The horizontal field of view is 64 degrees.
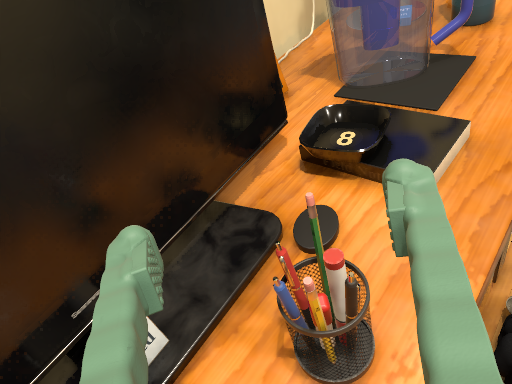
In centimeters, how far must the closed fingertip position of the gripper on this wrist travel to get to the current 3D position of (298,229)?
37.3

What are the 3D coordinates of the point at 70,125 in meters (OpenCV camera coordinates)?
(-0.175, -0.063, 0.382)

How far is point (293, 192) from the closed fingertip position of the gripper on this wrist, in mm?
447

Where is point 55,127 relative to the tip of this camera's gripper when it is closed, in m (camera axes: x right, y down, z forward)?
(-0.189, -0.070, 0.199)

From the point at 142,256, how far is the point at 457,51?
34.10 inches

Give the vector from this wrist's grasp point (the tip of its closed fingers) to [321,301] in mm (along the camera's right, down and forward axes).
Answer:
(48, 77, 156)

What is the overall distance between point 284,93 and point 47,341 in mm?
637

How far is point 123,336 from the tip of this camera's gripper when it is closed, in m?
0.083

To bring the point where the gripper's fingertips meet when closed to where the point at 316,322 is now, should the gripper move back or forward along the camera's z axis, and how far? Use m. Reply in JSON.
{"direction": "forward", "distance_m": 0.154}

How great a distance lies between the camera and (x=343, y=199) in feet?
1.903

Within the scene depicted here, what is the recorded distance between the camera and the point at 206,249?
54.8 cm

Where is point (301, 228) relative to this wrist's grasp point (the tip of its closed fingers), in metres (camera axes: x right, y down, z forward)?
(0.055, 0.037, 0.367)

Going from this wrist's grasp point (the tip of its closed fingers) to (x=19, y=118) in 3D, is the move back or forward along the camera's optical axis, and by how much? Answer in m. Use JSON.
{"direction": "forward", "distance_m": 0.172}

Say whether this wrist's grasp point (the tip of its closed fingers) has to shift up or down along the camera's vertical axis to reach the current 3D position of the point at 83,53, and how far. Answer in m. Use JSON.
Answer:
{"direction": "up", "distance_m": 0.140}

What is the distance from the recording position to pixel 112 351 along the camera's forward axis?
0.328 ft

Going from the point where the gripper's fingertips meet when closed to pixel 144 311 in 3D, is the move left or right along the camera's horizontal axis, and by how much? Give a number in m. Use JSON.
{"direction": "left", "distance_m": 0.043}

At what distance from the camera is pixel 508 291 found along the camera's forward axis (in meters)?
1.444

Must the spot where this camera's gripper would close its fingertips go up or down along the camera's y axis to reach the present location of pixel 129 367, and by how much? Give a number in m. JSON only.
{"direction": "down", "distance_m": 0.030}

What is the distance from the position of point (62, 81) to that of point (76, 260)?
0.180 meters

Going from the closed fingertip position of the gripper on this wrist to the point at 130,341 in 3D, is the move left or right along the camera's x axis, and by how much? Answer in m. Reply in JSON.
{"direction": "left", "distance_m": 0.037}
